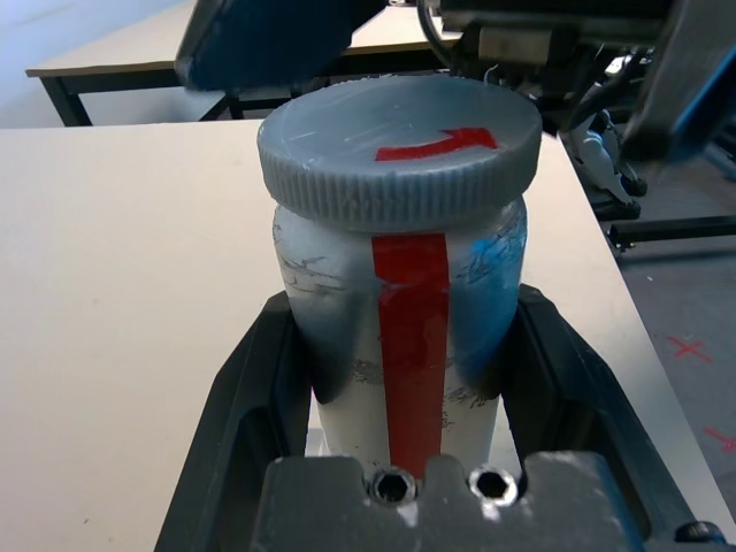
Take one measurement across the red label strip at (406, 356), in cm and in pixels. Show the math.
Physical span: about 1.4 cm
Endpoints: (383, 358), (445, 353)
Span in the image = sqrt((445 - 383)^2 + (358 - 353)^2) = 62 px
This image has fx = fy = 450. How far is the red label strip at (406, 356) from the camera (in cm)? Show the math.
Depth = focal length * physical span / span in the image = 450 * 1.4 / 62 = 10.2 cm
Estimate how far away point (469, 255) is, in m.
0.090
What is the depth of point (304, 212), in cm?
9.0
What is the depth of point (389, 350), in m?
0.099
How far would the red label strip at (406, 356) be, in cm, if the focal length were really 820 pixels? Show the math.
Depth = focal length * physical span / span in the image = 820 * 1.4 / 62 = 18.5 cm
